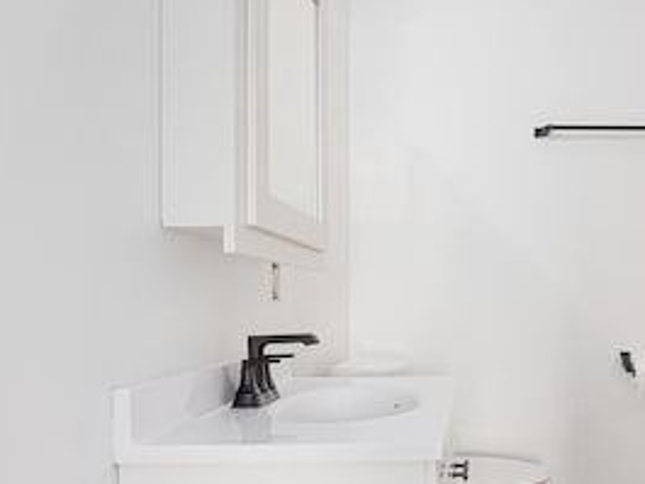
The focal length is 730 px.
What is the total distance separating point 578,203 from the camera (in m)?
2.57

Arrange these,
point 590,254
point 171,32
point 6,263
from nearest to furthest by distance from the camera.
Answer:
1. point 6,263
2. point 171,32
3. point 590,254

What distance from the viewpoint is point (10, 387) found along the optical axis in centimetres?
92

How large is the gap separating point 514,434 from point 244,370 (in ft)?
4.67

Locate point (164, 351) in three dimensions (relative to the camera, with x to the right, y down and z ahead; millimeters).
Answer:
(-257, 190, 1303)

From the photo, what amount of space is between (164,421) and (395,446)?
411 millimetres

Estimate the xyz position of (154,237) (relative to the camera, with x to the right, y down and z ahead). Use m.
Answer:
(-0.26, 0.00, 1.27)

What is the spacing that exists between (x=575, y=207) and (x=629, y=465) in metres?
0.97

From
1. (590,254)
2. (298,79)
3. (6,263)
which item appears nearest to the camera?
(6,263)

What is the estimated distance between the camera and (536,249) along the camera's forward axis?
258 centimetres

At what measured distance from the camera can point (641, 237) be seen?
8.25ft

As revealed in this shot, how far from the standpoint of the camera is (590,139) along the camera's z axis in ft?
8.43

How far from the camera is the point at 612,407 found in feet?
8.16

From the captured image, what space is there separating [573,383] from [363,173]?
1.09m

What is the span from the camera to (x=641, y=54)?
101 inches

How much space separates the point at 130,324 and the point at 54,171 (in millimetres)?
278

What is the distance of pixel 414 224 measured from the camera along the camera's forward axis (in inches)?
105

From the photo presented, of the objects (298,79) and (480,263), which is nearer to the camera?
(298,79)

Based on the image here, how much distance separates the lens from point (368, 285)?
2.69 m

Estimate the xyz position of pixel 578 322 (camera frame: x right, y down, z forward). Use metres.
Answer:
(0.94, 0.29, 2.53)

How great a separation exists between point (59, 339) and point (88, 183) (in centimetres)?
22

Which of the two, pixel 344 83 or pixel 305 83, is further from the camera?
pixel 344 83

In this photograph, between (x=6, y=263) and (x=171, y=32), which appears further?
(x=171, y=32)
